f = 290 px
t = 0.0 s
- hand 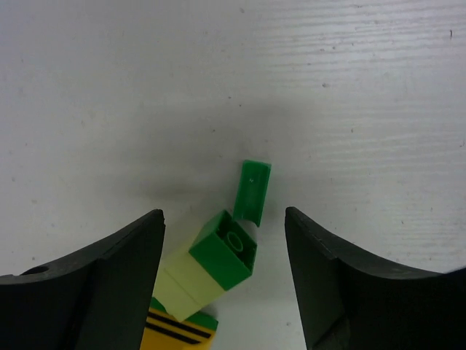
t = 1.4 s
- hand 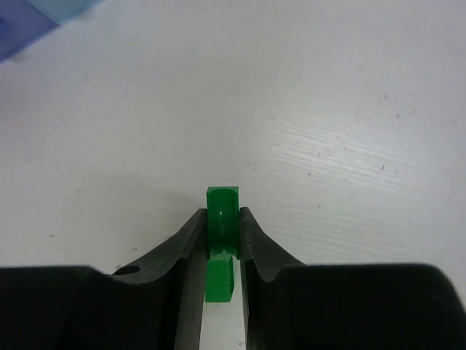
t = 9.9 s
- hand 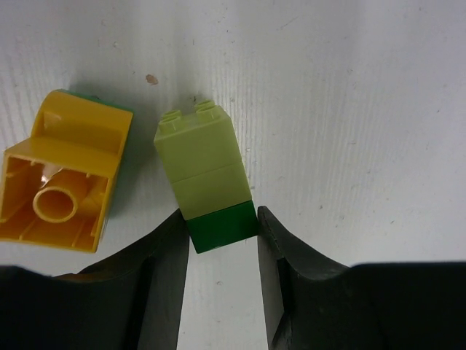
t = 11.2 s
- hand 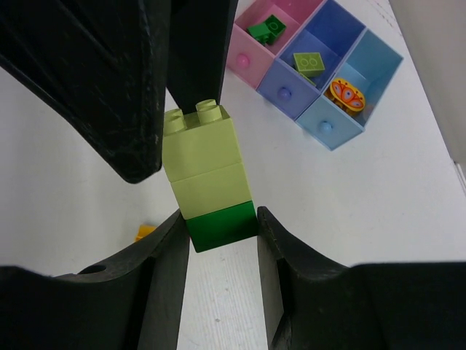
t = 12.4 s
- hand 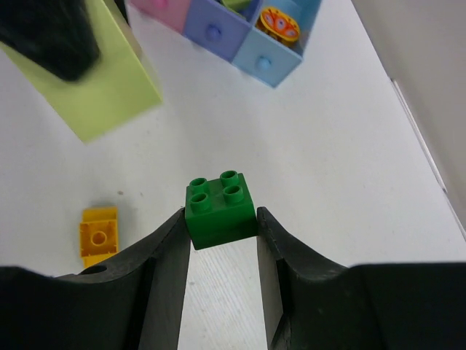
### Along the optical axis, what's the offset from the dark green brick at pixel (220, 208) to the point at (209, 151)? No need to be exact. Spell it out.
two hundred thirty-five millimetres

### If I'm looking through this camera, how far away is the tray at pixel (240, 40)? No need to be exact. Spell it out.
three hundred fifty-seven millimetres

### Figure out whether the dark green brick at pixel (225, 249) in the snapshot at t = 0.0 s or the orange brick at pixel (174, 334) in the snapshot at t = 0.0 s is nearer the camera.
the dark green brick

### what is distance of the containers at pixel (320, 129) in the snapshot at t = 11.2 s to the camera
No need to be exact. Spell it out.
four hundred six millimetres

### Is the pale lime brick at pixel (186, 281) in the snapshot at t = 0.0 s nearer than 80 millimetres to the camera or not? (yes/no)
no

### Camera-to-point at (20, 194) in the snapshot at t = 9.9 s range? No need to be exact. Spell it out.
ninety-five millimetres

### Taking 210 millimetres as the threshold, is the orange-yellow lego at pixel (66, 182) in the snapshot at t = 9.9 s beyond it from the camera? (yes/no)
no

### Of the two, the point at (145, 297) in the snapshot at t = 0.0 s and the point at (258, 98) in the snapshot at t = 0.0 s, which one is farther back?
the point at (258, 98) in the snapshot at t = 0.0 s

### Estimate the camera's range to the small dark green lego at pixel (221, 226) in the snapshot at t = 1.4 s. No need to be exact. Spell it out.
one hundred thirty-nine millimetres

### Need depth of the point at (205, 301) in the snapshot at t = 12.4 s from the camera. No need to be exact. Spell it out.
three hundred twenty-eight millimetres

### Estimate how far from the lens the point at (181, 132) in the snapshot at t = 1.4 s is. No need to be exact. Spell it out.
two hundred fifty-two millimetres

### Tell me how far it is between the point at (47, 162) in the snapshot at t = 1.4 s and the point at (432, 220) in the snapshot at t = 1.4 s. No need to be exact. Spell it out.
three hundred thirty-eight millimetres

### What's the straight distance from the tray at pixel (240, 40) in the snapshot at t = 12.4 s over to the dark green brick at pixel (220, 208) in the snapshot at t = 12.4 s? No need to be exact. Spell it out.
two hundred ninety-two millimetres

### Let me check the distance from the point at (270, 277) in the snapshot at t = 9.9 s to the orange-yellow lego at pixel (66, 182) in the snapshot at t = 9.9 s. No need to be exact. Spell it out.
seventy-five millimetres

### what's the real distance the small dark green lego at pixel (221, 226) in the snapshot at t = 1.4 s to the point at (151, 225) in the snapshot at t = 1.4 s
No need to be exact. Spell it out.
one hundred thirty-three millimetres

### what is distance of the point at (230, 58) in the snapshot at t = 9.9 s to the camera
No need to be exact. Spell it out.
one hundred forty-two millimetres

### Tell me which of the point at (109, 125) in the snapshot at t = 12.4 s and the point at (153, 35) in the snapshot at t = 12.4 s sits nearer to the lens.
the point at (109, 125) in the snapshot at t = 12.4 s

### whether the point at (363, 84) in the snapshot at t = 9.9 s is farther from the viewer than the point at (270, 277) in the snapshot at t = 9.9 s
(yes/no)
yes

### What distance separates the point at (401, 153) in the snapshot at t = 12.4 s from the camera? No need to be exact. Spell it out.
four hundred eighty-seven millimetres

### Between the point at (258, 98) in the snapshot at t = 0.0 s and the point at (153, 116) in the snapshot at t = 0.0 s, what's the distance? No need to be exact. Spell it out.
sixty-two millimetres

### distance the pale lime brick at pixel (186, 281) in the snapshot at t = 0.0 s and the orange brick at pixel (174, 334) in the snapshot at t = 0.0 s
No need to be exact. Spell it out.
forty-six millimetres

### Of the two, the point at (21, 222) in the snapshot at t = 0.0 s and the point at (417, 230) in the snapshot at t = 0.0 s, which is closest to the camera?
the point at (417, 230) in the snapshot at t = 0.0 s

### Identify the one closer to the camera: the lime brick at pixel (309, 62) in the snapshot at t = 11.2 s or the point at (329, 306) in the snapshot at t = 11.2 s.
the point at (329, 306) in the snapshot at t = 11.2 s

